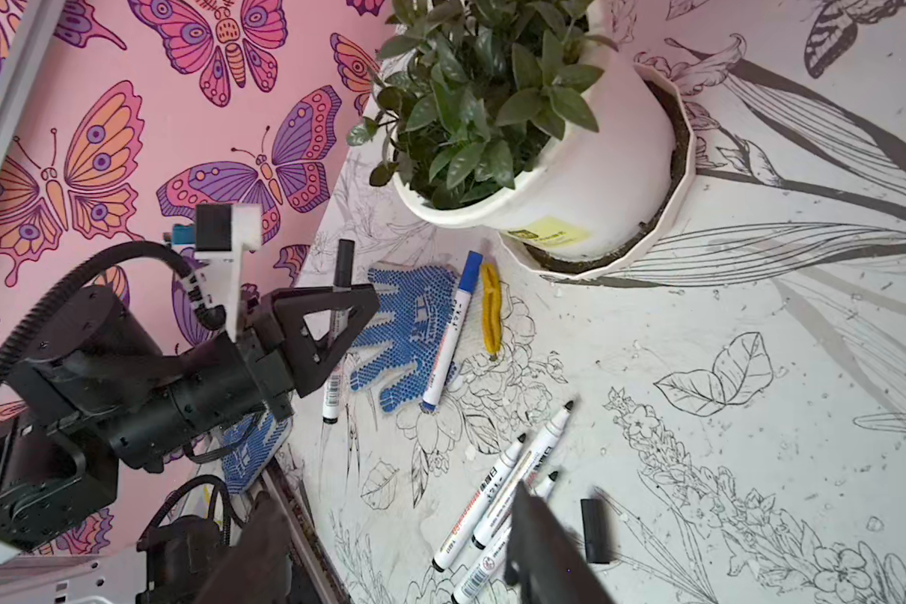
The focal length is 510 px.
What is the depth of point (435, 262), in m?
0.519
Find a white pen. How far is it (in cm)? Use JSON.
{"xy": [508, 459], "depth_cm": 37.7}
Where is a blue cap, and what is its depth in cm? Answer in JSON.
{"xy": [473, 259], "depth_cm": 45.1}
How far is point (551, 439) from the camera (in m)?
0.357
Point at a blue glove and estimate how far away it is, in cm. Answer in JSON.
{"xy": [418, 293], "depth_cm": 51.5}
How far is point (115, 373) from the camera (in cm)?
30.9
